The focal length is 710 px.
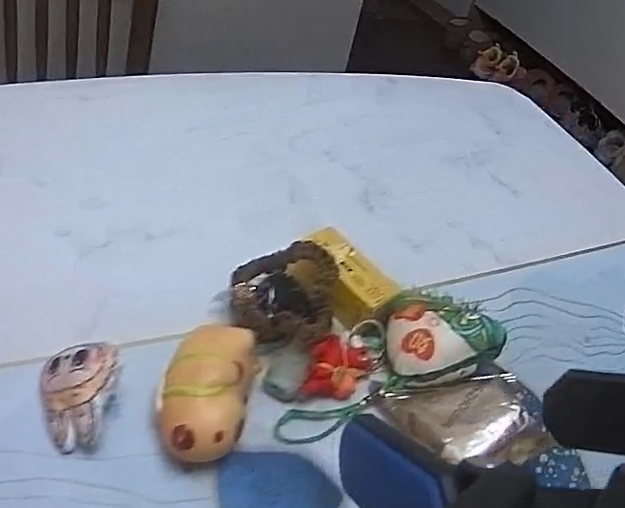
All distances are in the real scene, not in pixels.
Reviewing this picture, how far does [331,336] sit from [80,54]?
0.937 meters

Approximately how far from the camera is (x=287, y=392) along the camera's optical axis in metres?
0.400

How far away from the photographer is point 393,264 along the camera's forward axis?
1.718ft

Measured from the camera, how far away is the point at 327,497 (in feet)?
1.210

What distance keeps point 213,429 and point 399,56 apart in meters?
2.437

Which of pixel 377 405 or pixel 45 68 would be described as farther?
pixel 45 68

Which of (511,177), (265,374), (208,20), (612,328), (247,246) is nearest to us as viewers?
(265,374)

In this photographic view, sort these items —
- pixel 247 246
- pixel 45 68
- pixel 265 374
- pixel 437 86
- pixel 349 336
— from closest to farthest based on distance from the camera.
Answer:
1. pixel 265 374
2. pixel 349 336
3. pixel 247 246
4. pixel 437 86
5. pixel 45 68

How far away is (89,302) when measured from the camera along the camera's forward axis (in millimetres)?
422

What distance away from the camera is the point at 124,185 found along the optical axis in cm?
51.0

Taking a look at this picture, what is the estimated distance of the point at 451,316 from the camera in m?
0.427

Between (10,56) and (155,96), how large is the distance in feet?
2.094

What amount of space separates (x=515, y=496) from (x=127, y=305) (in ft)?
1.201

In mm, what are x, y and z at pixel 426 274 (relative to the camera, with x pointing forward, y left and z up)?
(527, -86, -15)

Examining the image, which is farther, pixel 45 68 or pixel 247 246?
pixel 45 68

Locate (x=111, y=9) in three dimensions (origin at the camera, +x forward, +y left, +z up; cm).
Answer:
(114.1, 33.2, 42.7)

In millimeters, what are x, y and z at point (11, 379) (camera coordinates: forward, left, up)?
(366, 165, -71)

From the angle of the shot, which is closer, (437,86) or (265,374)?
(265,374)

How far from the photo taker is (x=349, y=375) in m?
0.419

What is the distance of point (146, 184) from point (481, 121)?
38.7 centimetres

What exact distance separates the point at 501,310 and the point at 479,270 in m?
0.042

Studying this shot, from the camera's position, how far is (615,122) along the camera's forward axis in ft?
7.759

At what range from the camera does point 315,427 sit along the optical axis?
401 mm
